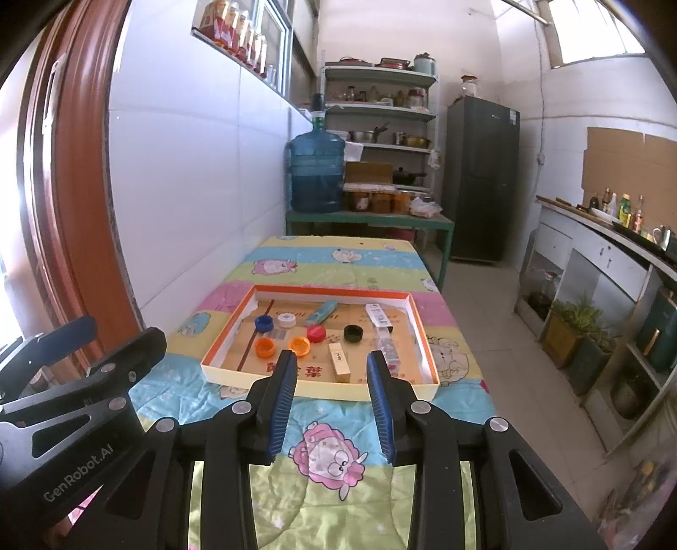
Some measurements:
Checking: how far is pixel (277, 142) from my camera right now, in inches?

37.0 inches

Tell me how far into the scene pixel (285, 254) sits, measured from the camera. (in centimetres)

72.8 centimetres

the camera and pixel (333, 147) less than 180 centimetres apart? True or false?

true

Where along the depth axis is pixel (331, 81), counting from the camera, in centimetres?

189.2 centimetres

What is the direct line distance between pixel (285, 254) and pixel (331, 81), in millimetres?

2199 millimetres

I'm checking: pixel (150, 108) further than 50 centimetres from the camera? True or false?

false

